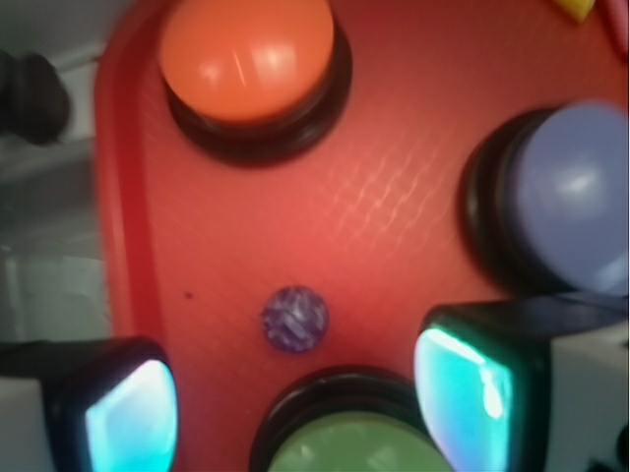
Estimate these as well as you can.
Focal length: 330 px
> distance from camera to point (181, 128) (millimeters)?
Point (181, 128) has a depth from the camera of 143 mm.
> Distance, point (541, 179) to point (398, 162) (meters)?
The actual distance between point (541, 179) and point (398, 162) is close to 0.056 m.
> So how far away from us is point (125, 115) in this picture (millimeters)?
In this image, the depth of point (125, 115) is roughly 149 mm.
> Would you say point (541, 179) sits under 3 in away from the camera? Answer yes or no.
No.
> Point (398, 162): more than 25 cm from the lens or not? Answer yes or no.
No.
